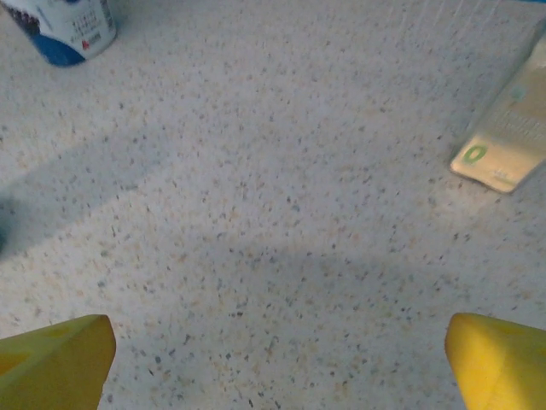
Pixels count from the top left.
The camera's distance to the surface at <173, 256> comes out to 18.3 centimeters.
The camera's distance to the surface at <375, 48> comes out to 28.4 centimeters.
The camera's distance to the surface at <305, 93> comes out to 25.3 centimeters.
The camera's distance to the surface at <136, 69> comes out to 26.3 centimeters.
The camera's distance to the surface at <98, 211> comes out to 19.7 centimeters.
